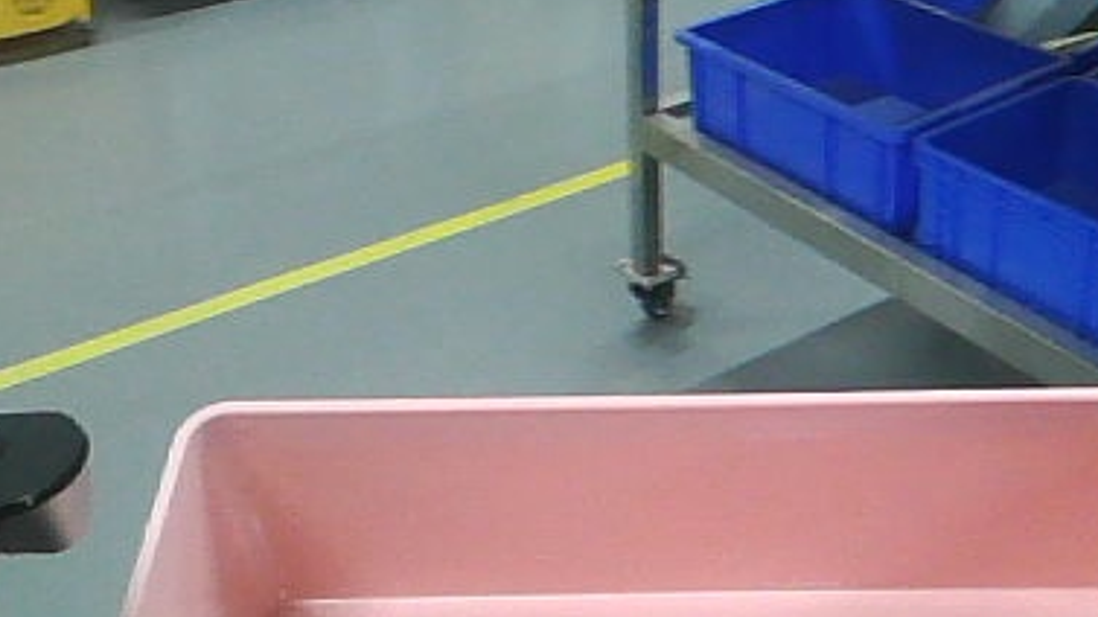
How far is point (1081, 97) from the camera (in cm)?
187.9
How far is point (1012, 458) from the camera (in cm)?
46.2
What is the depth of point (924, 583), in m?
0.50
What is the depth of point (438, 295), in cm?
244.4
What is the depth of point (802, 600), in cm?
50.2
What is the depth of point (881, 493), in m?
0.47
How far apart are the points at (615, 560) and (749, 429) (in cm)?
8.0
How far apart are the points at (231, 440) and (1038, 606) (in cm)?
27.9
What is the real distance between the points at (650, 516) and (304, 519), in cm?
11.3
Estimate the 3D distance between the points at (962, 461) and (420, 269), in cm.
211.7
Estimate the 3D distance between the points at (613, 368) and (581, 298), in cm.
20.9
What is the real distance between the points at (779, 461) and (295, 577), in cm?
17.2
